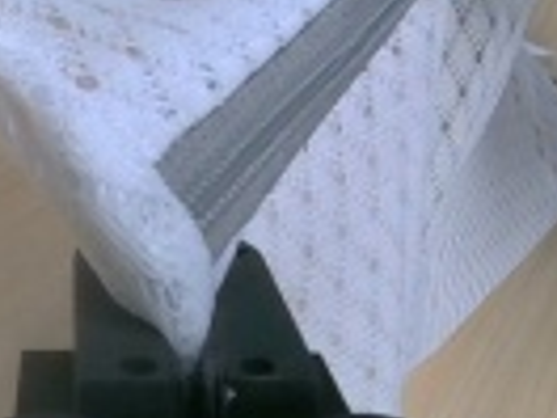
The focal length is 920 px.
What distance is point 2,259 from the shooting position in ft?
0.538

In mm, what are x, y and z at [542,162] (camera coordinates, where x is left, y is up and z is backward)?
(-82, 15, -322)

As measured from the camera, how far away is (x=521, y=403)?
0.263 m

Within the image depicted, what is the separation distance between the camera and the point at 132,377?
0.079 meters

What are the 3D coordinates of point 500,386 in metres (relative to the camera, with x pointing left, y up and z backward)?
(-0.057, -0.047, -0.259)

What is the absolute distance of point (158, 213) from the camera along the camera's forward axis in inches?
3.65

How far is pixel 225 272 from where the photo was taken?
103 millimetres

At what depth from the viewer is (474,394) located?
249 millimetres

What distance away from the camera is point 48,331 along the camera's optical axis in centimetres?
16.5

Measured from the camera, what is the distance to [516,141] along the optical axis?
311mm

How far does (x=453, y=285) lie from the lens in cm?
25.8
